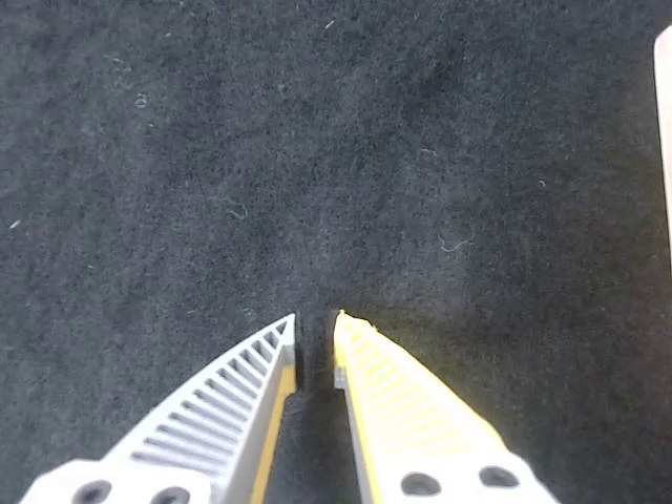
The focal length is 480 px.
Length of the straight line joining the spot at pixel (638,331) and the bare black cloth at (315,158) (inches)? ~4.2 inches.
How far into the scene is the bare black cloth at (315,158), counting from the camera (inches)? ~5.8 inches.
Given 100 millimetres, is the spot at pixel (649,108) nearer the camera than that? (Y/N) N.
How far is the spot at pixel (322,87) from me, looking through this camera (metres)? ~0.150 metres.
